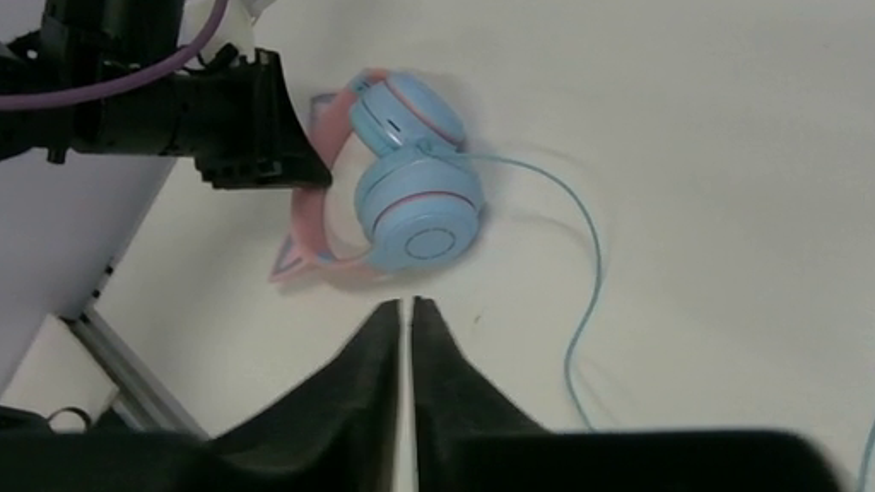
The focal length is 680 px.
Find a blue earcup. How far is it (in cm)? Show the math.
Location: (417, 200)
Endpoints: (358, 213), (482, 199)
Span in pixels = √((482 − 358)² + (213 − 199)²) = 125 px
True span ≈ 8.1 cm
Distance from the camera = focal length × true span ÷ span in pixels = 680 × 8.1 ÷ 125 = 44.1 cm
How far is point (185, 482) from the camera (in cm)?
3.2
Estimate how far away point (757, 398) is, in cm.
33.4
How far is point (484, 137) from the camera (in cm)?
49.3
